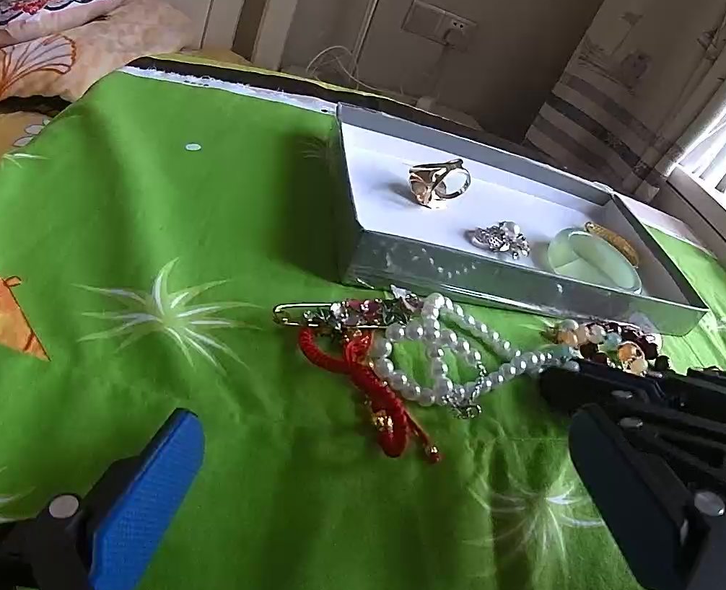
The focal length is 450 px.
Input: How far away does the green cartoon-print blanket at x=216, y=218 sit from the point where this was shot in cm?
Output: 22.0
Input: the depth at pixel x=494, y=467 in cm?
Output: 15.8
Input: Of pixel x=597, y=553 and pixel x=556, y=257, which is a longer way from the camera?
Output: pixel x=556, y=257
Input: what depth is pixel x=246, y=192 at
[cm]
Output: 24.6
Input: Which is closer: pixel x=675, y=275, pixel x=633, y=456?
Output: pixel x=633, y=456
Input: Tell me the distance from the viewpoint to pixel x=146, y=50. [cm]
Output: 67.5
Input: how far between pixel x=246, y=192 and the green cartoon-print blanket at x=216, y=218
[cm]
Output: 3.4
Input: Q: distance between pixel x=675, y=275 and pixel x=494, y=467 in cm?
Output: 27.1
